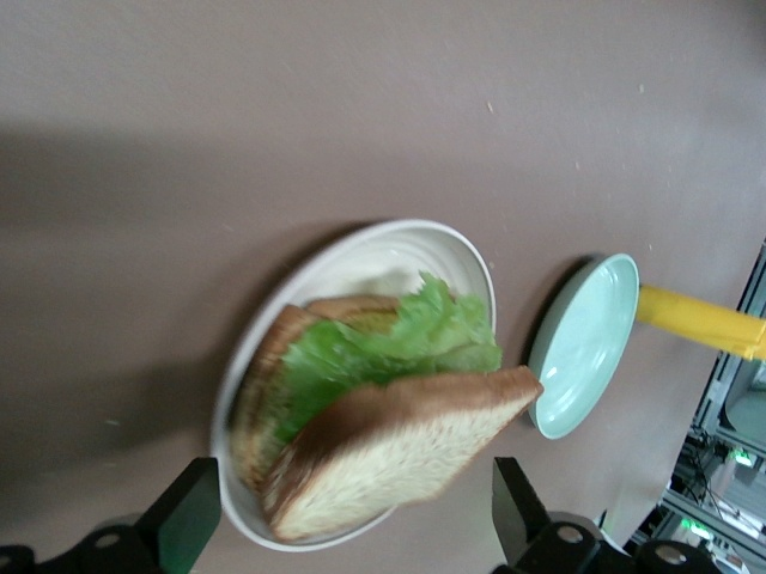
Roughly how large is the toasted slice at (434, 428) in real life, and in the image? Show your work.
True size ~ 14.0 cm
Edge pixels: (263, 490), (541, 391)
Size in the image = sqrt((541 - 263)**2 + (490 - 391)**2) = 295 px
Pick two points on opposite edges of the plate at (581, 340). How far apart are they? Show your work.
True size ~ 19.5 cm
Edge pixels: (540, 431), (620, 253)
Size in the image = sqrt((620 - 540)**2 + (431 - 253)**2) = 195 px
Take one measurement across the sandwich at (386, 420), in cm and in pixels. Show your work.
True size ~ 10.6 cm
Edge pixels: (342, 297), (415, 501)
Size in the image = sqrt((415 - 342)**2 + (501 - 297)**2) = 217 px
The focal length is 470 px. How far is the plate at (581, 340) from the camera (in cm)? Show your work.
Distance = focal length * true size / size in the image = 470 * 19.5 / 195 = 47.0 cm
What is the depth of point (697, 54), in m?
0.483
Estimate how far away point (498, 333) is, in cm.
38.6
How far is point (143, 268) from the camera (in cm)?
18.1
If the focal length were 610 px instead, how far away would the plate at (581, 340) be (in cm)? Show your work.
Distance = focal length * true size / size in the image = 610 * 19.5 / 195 = 61.0 cm
